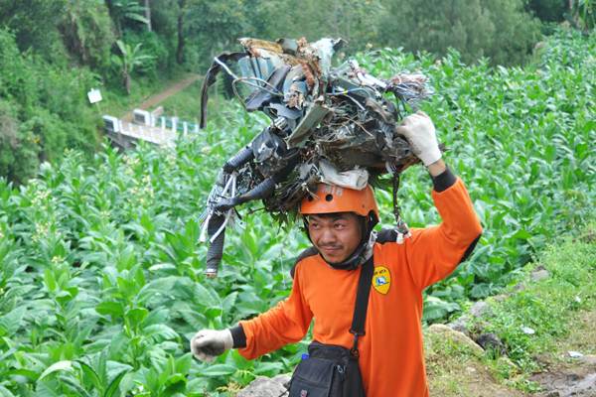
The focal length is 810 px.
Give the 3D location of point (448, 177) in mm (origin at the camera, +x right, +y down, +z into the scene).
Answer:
(522, -74, 2818)

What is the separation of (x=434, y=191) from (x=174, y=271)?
4966mm

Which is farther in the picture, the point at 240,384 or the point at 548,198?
the point at 548,198

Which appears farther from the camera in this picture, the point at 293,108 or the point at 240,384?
the point at 240,384

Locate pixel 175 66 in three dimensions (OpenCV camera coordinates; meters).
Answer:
(-7.22, -7.75, 47.84)

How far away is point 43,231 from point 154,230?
4.04 ft

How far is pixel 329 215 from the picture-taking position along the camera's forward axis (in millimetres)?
3107

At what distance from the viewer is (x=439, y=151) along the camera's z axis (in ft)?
9.42

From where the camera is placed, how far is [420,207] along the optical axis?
9.73 metres

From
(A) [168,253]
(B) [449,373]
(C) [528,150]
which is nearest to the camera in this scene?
(B) [449,373]

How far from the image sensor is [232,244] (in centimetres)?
771

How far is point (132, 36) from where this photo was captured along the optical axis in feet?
147

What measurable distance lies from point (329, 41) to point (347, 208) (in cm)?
67

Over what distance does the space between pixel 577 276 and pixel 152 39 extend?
134ft

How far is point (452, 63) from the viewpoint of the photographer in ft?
64.9

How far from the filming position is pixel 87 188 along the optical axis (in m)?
11.2

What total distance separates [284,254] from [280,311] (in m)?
4.26

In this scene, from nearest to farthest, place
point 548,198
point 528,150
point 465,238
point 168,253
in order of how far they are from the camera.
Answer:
point 465,238 < point 168,253 < point 548,198 < point 528,150

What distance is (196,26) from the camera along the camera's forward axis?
42.2 m

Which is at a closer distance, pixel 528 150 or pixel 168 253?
pixel 168 253

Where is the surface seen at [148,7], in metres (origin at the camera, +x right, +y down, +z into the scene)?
(-8.38, -10.72, 45.59)

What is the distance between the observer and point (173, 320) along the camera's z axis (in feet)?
22.3

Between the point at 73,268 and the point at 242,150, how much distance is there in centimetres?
550
